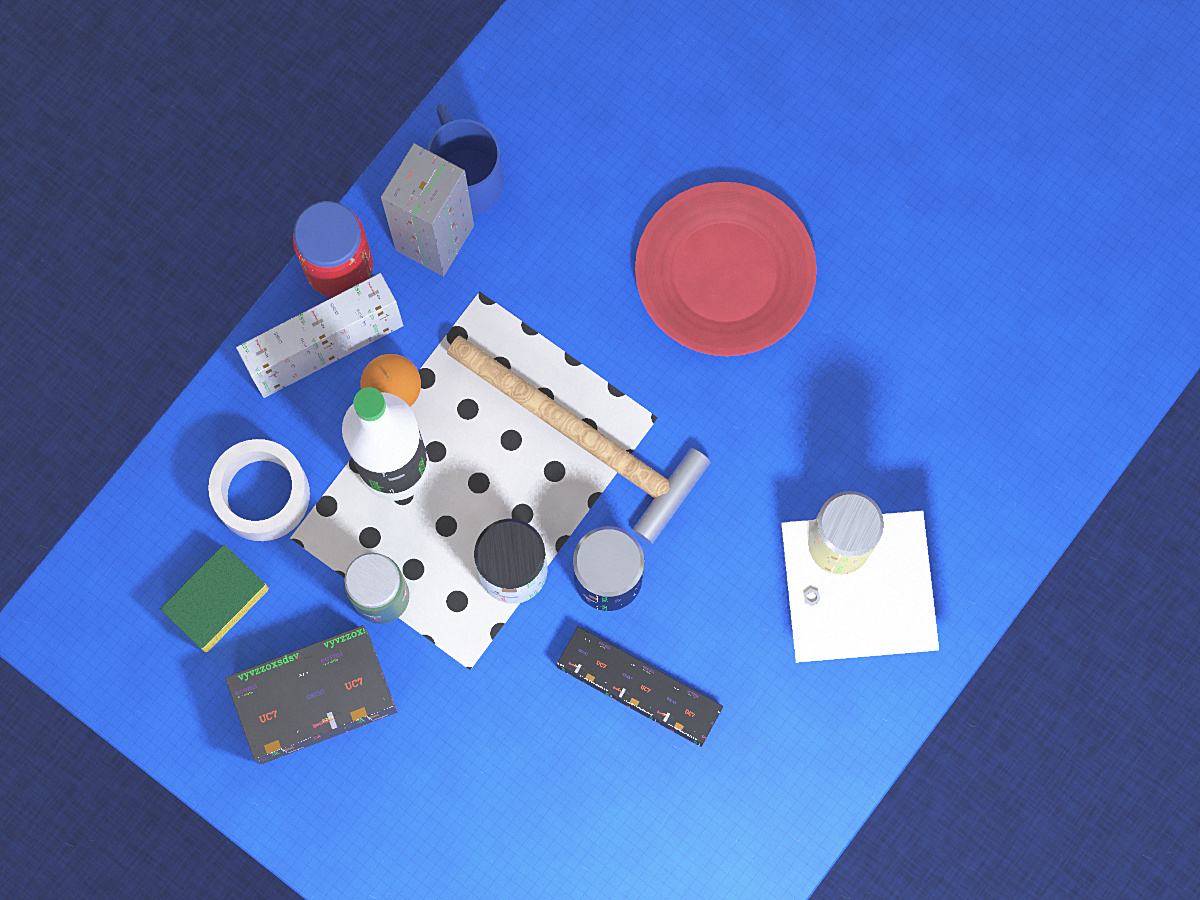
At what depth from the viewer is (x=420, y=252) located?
2643mm

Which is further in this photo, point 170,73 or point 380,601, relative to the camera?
point 170,73

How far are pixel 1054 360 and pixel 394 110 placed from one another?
1.385m

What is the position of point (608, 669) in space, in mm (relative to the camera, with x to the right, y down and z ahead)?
(9, 232, 2563)

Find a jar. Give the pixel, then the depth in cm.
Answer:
(376, 588), 249.7 cm

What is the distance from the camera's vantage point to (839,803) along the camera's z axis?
2.568m

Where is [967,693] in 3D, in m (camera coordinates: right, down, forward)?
(0.533, 0.353, 3.521)

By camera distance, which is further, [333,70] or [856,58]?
[333,70]

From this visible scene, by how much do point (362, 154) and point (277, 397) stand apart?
43.52 inches

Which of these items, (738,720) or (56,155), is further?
(56,155)

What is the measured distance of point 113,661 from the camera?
260.0cm

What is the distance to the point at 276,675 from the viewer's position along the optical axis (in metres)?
2.535

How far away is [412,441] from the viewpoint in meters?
2.457

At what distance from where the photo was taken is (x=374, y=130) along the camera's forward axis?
3704 mm

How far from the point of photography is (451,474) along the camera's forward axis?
2.643 metres

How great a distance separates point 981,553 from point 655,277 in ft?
1.530

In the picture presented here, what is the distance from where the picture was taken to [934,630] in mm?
2515

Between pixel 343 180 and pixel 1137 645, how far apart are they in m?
1.370
